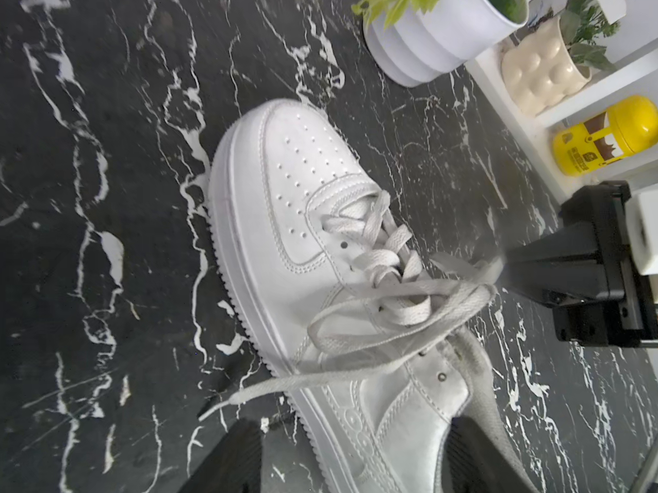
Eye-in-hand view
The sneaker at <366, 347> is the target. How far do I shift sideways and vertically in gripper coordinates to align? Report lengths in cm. 0.4 cm to the right / 3.1 cm down
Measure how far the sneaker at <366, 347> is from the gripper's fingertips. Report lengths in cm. approx 7.3 cm
